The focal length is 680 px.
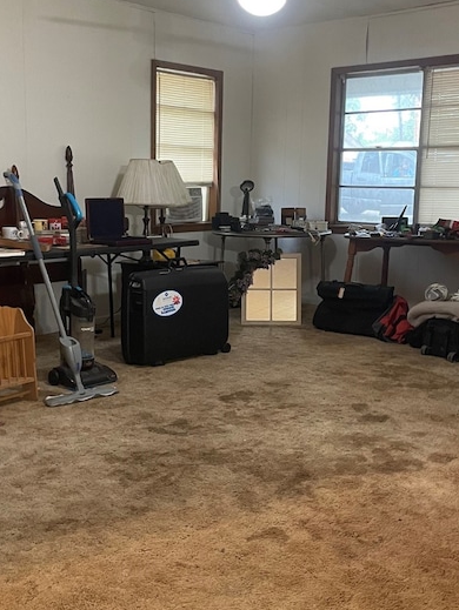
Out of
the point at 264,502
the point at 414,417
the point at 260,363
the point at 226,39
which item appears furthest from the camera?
the point at 226,39

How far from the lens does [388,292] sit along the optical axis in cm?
544

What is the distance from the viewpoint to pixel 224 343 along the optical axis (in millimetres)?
4819

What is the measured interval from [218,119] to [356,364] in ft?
10.5

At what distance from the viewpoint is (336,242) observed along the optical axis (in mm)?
6578

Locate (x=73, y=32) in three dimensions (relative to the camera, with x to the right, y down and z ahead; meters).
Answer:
(-1.23, -2.16, 5.37)

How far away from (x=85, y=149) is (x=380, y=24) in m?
2.87

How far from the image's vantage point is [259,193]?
23.3 feet

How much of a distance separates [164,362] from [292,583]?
2516 mm

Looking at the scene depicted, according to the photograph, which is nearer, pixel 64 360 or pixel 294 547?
pixel 294 547

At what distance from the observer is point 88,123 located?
18.3 feet

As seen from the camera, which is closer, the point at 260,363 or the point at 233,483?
the point at 233,483

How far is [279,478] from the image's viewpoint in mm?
2825

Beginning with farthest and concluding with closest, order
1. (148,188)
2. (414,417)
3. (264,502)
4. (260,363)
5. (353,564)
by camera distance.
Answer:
1. (148,188)
2. (260,363)
3. (414,417)
4. (264,502)
5. (353,564)

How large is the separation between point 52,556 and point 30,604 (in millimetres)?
255

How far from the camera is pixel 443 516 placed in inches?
99.1

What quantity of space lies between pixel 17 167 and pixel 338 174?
3005mm

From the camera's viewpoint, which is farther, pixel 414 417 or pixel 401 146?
pixel 401 146

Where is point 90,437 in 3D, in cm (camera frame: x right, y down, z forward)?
(-66, 63, 326)

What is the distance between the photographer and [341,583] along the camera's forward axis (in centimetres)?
211

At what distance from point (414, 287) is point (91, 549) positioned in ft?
14.7

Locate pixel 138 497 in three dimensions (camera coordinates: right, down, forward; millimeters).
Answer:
(-352, 747, 2661)

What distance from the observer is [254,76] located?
6.95 metres
